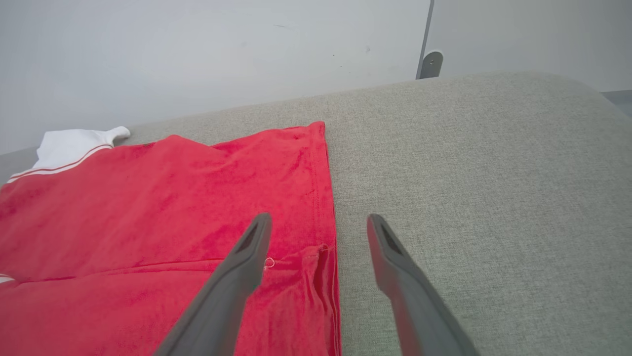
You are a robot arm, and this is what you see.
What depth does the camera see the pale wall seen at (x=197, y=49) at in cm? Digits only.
44.2
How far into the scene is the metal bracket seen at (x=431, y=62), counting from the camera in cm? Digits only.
47.9
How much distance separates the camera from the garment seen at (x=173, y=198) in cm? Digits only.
24.0
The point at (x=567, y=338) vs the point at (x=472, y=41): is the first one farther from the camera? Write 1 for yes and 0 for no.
0
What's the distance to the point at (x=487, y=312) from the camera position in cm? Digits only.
16.0
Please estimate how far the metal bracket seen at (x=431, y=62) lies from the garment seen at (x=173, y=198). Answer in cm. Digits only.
50.5
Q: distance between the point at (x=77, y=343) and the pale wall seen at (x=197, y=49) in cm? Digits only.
45.0
